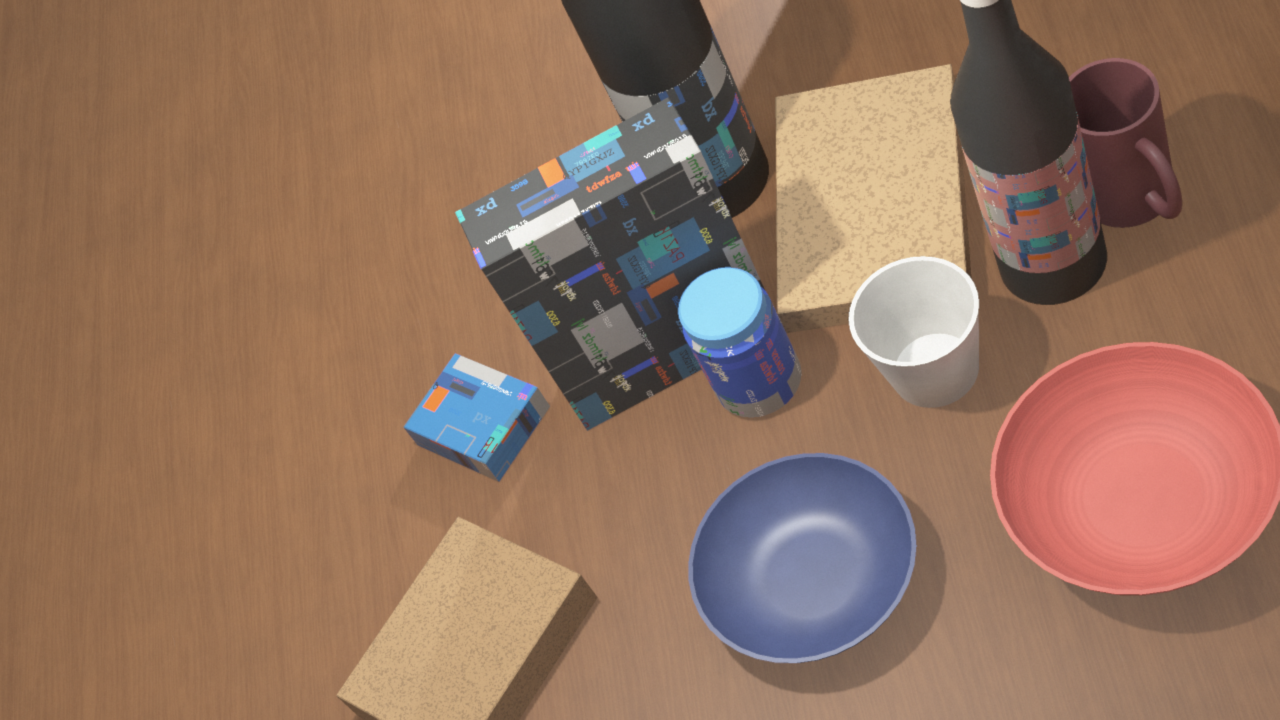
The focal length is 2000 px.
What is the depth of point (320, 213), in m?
1.674
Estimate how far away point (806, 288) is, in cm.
143.9
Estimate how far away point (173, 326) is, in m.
1.656
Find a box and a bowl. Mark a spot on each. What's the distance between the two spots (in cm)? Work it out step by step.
Box: pixel (477, 417), depth ≈ 146.8 cm
Bowl: pixel (802, 558), depth ≈ 134.7 cm
Gap across the image ≈ 24.6 cm
Depth gap = 146.8 − 134.7 = 12.1 cm
Distance = √(gap across the image² + depth gap²) = √(24.6² + 12.1²) = 27.4 cm
